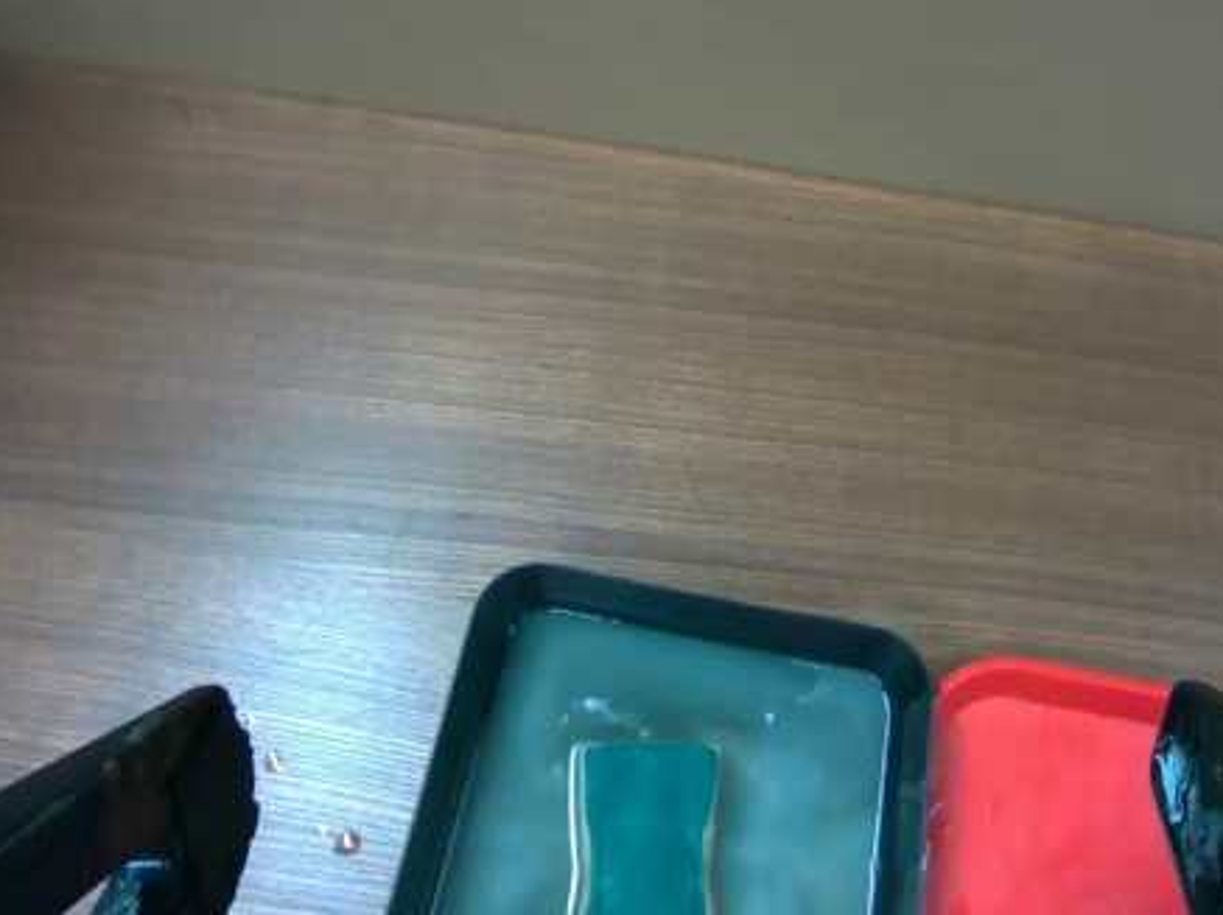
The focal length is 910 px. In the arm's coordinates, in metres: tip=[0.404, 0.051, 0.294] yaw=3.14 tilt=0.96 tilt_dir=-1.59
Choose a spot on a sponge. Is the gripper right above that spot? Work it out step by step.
Sponge: pixel (656, 818)
Spot straight below the gripper: (677, 861)
Gap right in the image ≈ -0.008 m
Gap up in the image ≈ 0.014 m
Image right, in the arm's axes = (cos(yaw), sin(yaw)) = (cos(3.14), sin(3.14)) = (-1.000, 0.002)
Image up, in the arm's axes = (-sin(yaw), cos(yaw)) = (-0.002, -1.000)
Move = gap right · image right + gap up · image up = -0.008 · (-1.000, 0.002) + 0.014 · (-0.002, -1.000) = (0.008, -0.014) m
Target = tip + move = (0.404, 0.051) + (0.008, -0.014) = (0.412, 0.037) m
Length of the move = √(0.008² + (-0.014)²) = 0.016 m
Lined up (within 0.02 m)? 0.016 < 0.02, so yes
